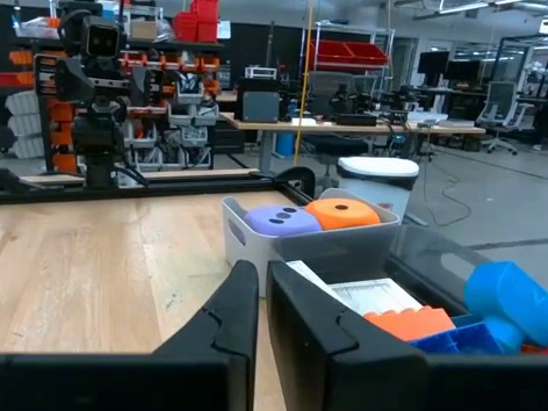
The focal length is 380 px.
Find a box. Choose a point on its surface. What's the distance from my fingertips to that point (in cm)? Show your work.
Where the fingertips would meet: pixel (259, 274), depth ≈ 10.9 cm
Box: pixel (253, 247), depth ≈ 42.4 cm
Forward = object depth - fingertip depth = 42.4 - 10.9 = 31.5 cm
Right of the fingertips ≈ 2.4 cm
Down from the fingertips ≈ 2.4 cm
Distance = √(forward² + right² + down²) = √(31.5² + 2.4² + 2.4²) = 31.7 cm
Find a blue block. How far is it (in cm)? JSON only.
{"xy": [506, 297], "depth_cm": 27.7}
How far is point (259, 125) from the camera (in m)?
2.267
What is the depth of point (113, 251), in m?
0.521
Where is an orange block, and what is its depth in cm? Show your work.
Pixel: (339, 214)
Opposite edges: (311, 214), (376, 214)
Span in pixels = 376 - 311 = 65 px
Real span ≈ 7.7 cm
Distance from the camera = focal length × real span / span in pixels = 380 × 7.7 / 65 = 45.0 cm
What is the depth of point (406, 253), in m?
0.445
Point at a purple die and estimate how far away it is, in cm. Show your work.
Pixel: (274, 220)
Opposite edges: (245, 220), (317, 220)
Span in pixels = 317 - 245 = 72 px
Real span ≈ 8.4 cm
Distance from the camera = focal length × real span / span in pixels = 380 × 8.4 / 72 = 44.3 cm
